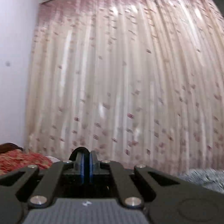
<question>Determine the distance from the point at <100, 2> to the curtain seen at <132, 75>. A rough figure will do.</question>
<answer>~0.9 meters</answer>
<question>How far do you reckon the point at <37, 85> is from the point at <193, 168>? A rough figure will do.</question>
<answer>About 1.7 meters.</answer>
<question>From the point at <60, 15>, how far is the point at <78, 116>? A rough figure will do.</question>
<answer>About 1.2 meters.</answer>
